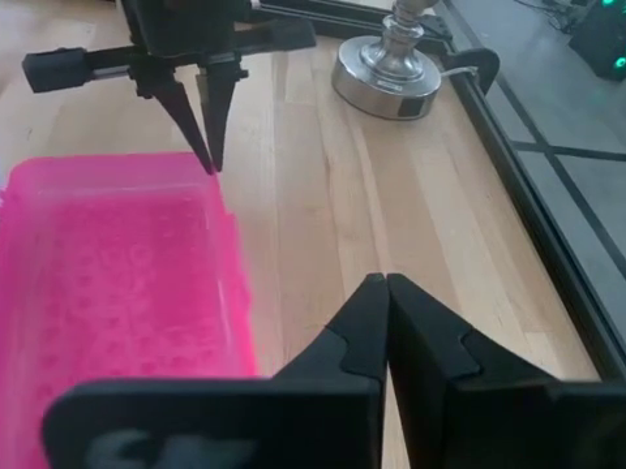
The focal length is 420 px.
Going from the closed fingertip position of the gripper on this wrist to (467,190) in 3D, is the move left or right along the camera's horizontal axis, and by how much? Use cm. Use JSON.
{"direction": "right", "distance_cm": 13.9}

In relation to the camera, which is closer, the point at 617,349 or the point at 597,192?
the point at 617,349

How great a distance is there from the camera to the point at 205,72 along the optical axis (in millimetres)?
296

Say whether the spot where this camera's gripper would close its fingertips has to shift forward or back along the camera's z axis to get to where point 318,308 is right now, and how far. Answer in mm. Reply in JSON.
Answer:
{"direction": "forward", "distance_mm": 198}

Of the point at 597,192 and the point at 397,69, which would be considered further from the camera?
the point at 597,192

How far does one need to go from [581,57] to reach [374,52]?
3.467 meters

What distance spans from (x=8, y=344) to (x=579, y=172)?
2467mm

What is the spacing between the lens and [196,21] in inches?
9.43

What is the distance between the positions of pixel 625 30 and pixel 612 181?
141.0 cm

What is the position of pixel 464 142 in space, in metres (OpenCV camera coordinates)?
(0.175, -0.106, 0.473)

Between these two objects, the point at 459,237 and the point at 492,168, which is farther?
the point at 492,168

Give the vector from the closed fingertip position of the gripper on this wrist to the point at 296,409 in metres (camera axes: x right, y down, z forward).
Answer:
(-0.020, -0.004, -0.074)

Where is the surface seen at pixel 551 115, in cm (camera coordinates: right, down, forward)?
(143.3, -71.9, 242.7)

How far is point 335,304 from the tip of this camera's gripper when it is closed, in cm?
20.6

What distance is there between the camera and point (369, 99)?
462 mm

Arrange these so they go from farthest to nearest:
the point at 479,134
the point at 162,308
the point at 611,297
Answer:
the point at 611,297, the point at 479,134, the point at 162,308

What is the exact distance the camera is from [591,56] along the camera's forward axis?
297.7 cm

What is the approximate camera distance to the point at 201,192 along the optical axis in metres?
0.343

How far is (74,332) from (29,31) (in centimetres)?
35.9

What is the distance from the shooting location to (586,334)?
32.6 cm

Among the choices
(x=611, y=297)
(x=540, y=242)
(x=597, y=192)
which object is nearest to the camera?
(x=540, y=242)

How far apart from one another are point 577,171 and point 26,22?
2.364m

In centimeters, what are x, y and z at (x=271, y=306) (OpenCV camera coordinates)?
(-2.8, 5.1, 30.0)

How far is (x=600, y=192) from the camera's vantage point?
203.3 centimetres

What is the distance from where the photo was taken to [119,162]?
12.47 inches

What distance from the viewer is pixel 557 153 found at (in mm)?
2187

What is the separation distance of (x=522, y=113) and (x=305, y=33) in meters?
2.475
